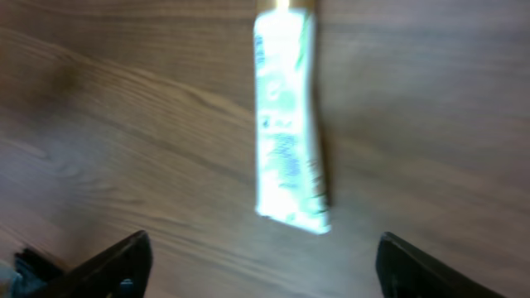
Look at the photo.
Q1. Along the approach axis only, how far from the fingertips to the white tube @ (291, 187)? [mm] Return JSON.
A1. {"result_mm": 133}

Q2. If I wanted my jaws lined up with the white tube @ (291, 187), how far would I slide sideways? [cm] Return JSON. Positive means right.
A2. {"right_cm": 2.5}

